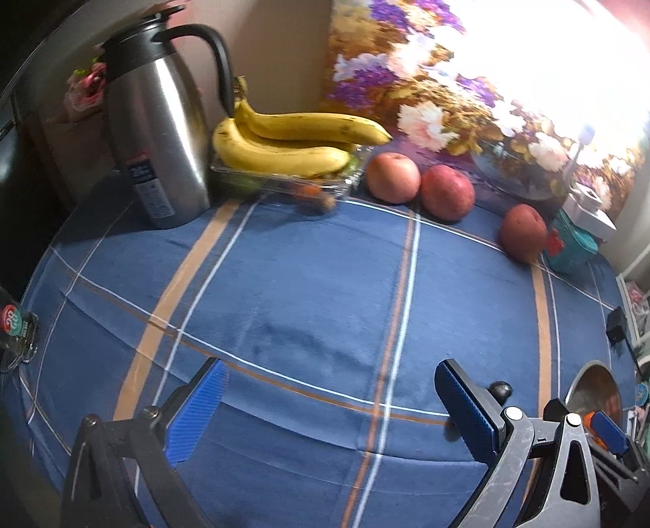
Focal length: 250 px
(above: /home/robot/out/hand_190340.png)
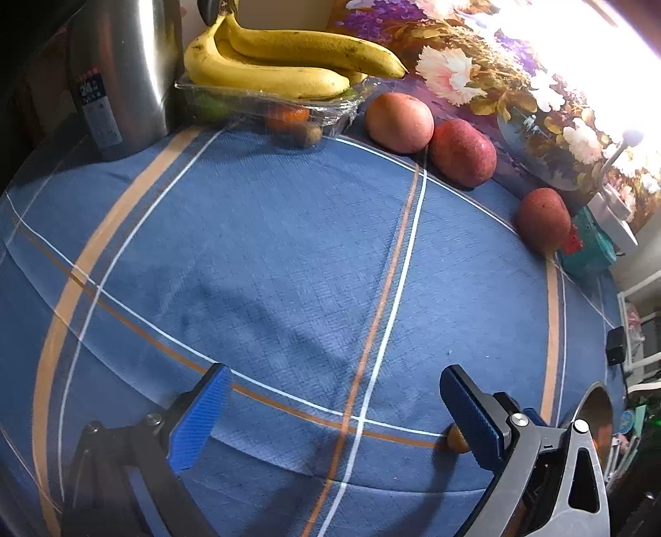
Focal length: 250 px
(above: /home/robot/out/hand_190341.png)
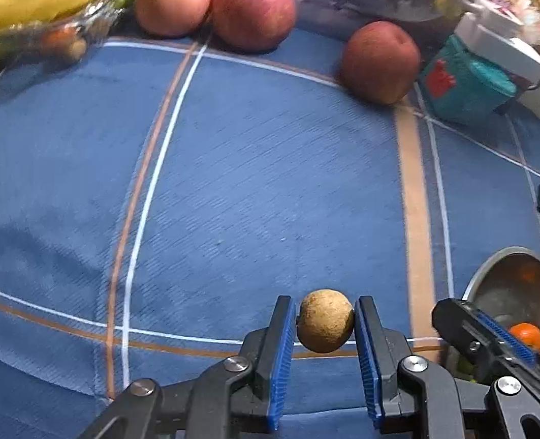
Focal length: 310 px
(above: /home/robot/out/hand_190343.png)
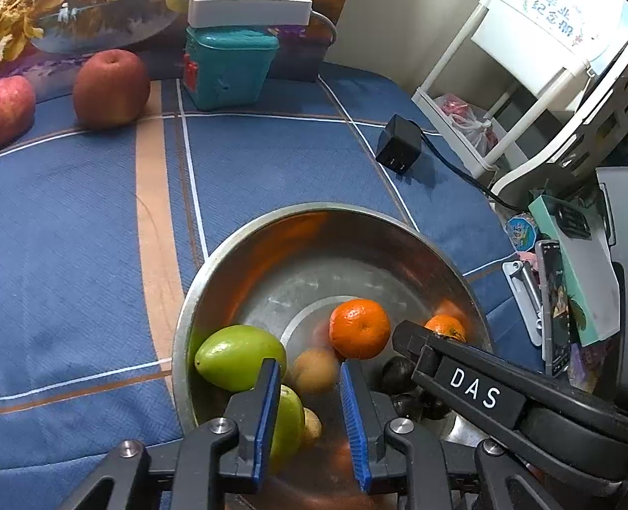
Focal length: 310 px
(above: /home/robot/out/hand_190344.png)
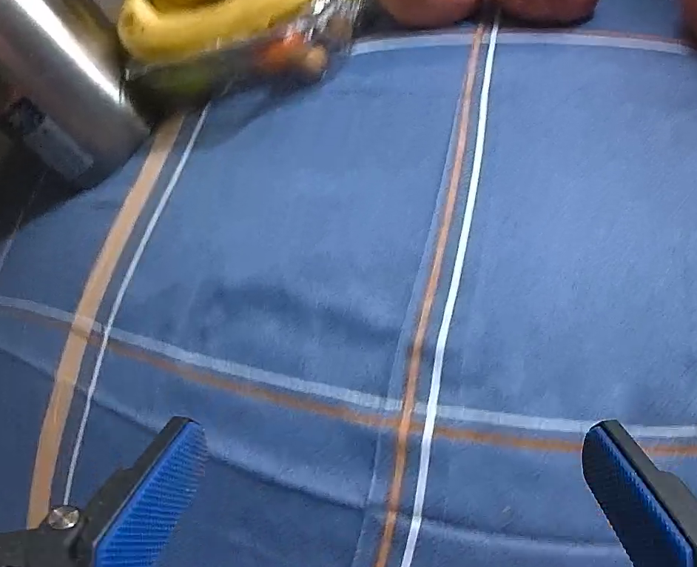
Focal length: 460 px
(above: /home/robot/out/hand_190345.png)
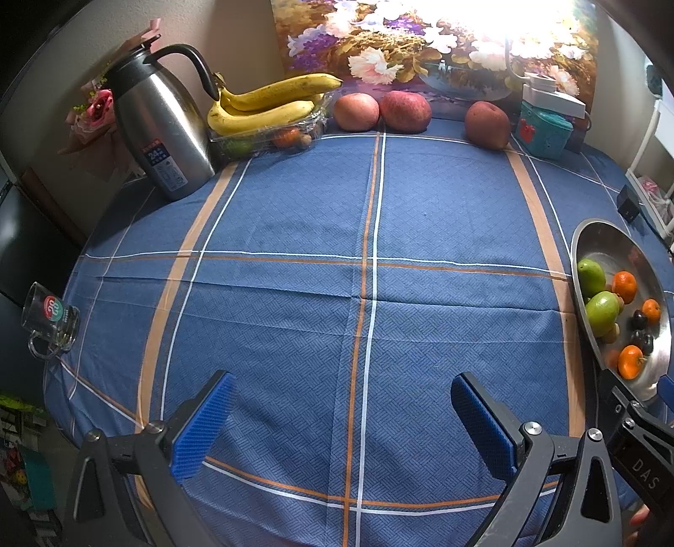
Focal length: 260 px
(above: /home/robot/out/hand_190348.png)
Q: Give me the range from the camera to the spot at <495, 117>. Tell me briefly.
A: Approximately 0.251 m.
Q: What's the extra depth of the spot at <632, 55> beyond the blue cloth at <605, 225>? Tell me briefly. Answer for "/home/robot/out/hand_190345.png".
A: Looks like 0.032 m.
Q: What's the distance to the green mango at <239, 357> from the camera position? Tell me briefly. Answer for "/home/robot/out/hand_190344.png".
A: Around 0.140 m.
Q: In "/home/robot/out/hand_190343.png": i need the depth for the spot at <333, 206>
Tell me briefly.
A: About 0.220 m from the camera.
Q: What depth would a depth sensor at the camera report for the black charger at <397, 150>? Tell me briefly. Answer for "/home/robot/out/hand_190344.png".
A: The depth is 0.310 m.
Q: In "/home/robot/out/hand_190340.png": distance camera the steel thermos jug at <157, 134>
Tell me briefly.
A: Roughly 0.175 m from the viewpoint.
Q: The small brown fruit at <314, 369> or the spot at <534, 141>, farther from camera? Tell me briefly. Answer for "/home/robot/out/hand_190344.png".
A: That's the spot at <534, 141>.
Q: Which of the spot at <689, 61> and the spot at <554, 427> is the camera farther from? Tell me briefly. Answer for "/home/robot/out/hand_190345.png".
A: I think the spot at <689, 61>.
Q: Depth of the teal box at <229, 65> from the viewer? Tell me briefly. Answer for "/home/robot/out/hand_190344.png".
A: That's 0.242 m.
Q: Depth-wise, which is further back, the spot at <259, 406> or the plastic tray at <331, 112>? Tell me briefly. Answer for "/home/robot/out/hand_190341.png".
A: Farther: the plastic tray at <331, 112>
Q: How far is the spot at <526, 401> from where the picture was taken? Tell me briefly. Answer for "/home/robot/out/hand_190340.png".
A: 0.186 m.
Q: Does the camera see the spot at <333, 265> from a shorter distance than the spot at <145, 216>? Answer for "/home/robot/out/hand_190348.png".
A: yes
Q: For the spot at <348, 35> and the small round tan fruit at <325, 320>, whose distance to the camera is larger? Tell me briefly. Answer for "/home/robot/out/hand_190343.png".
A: I'd go with the spot at <348, 35>.
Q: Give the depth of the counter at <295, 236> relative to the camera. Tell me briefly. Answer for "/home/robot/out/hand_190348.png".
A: Estimated at 0.264 m.
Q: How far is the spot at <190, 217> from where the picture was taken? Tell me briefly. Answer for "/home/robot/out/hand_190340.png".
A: Around 0.274 m.
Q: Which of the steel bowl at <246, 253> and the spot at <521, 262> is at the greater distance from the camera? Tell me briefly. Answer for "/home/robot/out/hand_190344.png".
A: The spot at <521, 262> is the more distant one.
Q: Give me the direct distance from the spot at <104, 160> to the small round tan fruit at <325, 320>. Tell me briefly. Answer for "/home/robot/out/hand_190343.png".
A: Looks like 0.175 m.
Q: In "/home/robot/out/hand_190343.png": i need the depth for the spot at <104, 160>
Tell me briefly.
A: 0.191 m from the camera.
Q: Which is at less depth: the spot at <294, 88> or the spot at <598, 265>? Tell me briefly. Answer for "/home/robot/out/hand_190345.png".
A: The spot at <598, 265>.
